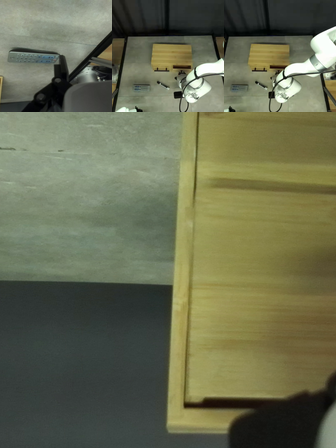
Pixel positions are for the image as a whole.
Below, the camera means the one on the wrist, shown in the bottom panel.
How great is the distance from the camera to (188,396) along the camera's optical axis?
16.8 cm

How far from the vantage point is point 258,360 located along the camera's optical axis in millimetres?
167

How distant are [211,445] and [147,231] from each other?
0.915ft

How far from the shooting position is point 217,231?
18.1 cm

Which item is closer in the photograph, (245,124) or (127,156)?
(245,124)

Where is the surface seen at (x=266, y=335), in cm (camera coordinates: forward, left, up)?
(16.9, -3.2, -1.8)

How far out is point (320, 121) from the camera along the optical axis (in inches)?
8.67

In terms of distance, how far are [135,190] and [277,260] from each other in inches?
9.09

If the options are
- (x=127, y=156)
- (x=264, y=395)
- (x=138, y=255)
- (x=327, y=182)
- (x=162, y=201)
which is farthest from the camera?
(x=138, y=255)

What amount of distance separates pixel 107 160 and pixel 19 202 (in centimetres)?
10.8

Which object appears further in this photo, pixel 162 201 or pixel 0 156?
pixel 162 201

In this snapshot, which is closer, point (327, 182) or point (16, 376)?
point (327, 182)

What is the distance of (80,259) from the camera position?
0.56m

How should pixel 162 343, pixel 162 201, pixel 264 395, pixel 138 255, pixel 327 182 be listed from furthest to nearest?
pixel 162 343
pixel 138 255
pixel 162 201
pixel 327 182
pixel 264 395

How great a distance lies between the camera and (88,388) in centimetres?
63.7

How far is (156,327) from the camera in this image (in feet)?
2.12

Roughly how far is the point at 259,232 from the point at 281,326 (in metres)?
0.03

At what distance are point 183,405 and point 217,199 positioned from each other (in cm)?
7.0

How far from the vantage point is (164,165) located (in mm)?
349

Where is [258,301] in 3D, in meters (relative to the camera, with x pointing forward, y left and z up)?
(0.173, -0.030, -0.007)

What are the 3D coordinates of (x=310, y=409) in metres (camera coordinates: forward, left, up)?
(0.103, -0.028, -0.025)

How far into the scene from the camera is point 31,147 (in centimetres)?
34.0
